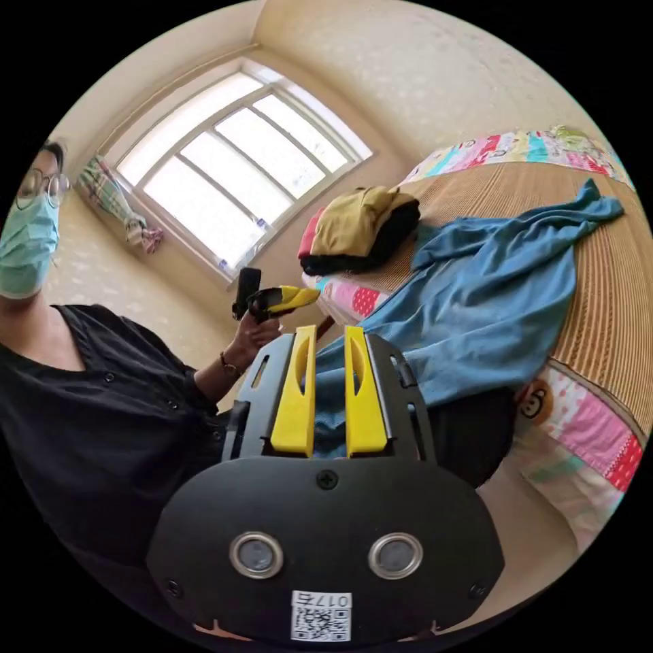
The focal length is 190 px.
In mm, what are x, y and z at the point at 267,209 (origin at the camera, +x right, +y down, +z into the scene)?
(-554, -1125, 1477)

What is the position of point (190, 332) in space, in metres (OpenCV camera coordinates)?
(-0.932, -0.012, 1.100)

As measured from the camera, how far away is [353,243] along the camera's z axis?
0.48 meters

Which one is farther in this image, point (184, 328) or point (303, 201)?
point (303, 201)

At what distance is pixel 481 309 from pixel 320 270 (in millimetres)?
700

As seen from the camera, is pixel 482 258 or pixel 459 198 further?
pixel 459 198

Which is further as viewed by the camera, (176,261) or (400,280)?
(176,261)

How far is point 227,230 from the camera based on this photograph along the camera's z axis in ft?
4.64

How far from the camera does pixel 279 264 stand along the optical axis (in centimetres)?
152.3

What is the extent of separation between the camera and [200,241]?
1.34 meters

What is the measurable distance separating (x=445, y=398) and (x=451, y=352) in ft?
0.20

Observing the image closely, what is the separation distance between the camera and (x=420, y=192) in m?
0.73

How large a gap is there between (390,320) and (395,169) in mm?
2078

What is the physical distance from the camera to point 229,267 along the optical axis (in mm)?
1487

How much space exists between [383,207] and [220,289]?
1.47 meters

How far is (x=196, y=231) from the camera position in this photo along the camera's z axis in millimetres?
1316

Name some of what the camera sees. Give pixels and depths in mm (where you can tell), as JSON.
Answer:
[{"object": "mat", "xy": [612, 286]}, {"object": "patchwork bed cover", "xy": [585, 435]}, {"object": "blue jeans", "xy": [490, 292], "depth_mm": 229}, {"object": "window", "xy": [231, 170]}]

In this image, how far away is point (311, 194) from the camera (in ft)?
5.02
